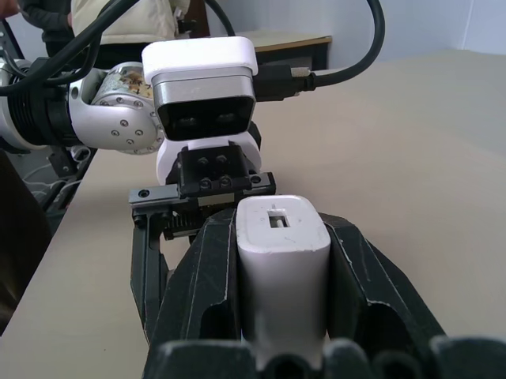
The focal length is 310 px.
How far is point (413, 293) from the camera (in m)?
0.06
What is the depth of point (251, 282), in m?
0.07
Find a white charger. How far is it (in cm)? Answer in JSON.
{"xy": [283, 238], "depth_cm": 7.2}
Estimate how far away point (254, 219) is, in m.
0.08
